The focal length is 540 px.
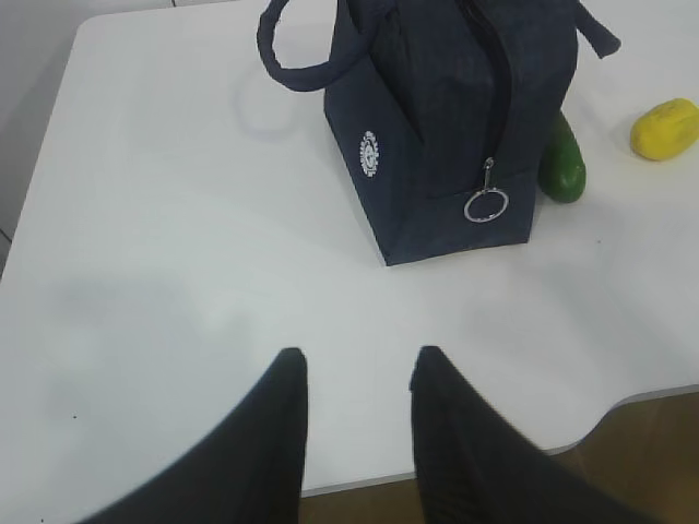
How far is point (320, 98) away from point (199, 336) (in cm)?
29.8

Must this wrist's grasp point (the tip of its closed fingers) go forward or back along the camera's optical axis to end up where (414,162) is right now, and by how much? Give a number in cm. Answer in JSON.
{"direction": "forward", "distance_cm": 23.9}

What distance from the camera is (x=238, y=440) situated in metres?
0.08

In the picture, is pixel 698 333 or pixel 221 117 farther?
pixel 221 117

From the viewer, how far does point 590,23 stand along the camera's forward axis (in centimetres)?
41.1

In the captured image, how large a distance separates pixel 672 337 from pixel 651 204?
0.13 m

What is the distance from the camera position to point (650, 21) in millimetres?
645

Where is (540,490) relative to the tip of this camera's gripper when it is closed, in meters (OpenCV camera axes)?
(0.021, -0.001, -0.053)

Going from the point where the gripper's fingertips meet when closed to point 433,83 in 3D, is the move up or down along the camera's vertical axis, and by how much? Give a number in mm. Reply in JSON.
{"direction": "up", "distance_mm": 128}

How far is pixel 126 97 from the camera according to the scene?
60.1 cm

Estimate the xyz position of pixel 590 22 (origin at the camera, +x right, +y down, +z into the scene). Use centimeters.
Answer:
(18.2, -16.8, 41.1)

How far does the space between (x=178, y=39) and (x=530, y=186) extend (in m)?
0.48

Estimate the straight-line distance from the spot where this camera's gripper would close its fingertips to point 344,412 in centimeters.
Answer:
27.3

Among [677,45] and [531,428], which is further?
[677,45]

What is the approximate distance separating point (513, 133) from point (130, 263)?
0.33 m

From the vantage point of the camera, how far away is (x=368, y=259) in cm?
45.7

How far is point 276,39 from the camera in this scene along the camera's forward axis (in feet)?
2.15

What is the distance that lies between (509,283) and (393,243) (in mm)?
101

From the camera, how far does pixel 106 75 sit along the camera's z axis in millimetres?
628

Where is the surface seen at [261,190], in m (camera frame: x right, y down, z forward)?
(-0.084, -0.051, 0.510)

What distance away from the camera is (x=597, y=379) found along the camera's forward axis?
0.39 meters

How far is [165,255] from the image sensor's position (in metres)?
0.47

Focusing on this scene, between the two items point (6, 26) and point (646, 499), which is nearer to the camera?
point (646, 499)

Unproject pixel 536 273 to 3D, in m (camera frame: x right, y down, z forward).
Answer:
(0.153, 0.024, 0.441)

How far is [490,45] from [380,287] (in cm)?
20.1
